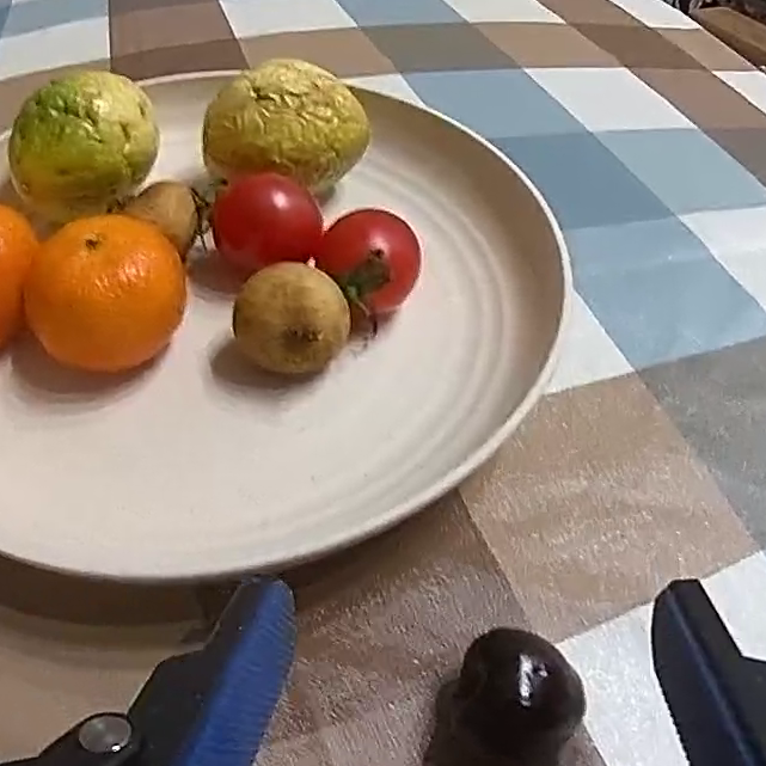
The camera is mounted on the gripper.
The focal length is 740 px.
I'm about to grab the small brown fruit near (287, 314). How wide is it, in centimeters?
3.3 centimeters

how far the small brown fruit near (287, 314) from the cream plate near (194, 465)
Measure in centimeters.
4.7 centimeters

